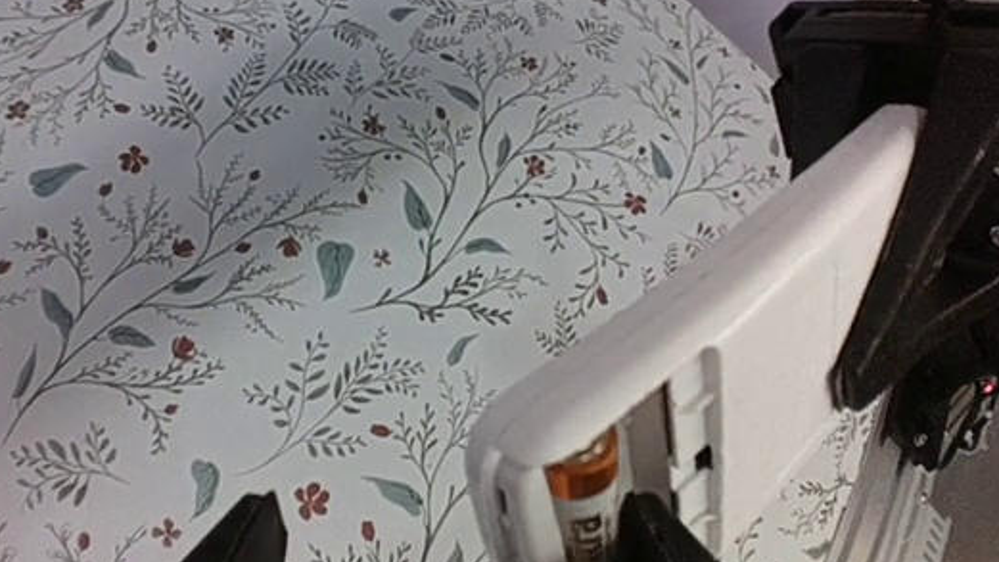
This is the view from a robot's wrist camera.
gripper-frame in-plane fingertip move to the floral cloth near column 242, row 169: Left 4.5 inches / down 1.9 inches.
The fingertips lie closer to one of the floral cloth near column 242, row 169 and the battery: the battery.
